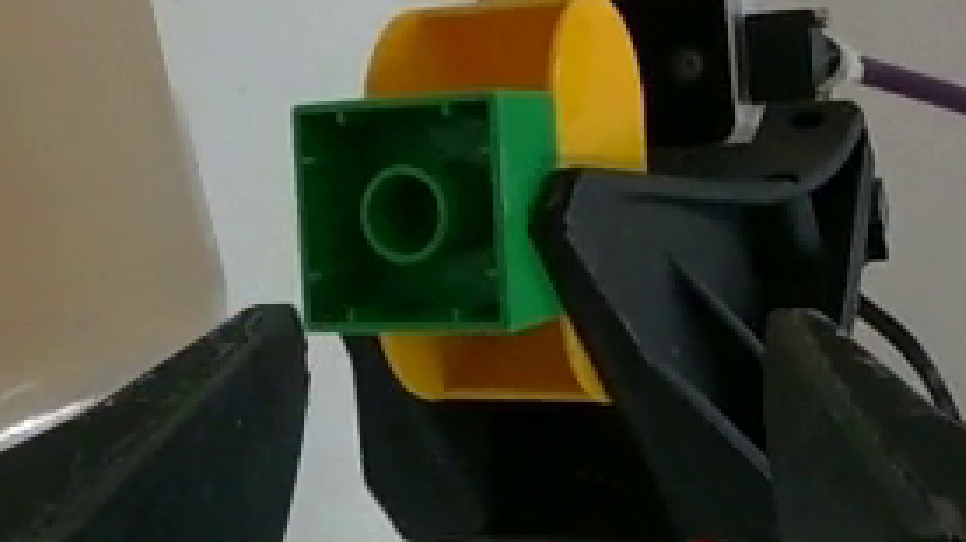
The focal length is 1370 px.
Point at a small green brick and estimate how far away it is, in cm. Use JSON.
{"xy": [414, 187], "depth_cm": 18.7}
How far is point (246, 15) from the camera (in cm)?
55.1
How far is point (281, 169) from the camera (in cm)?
56.0
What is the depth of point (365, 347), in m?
0.222
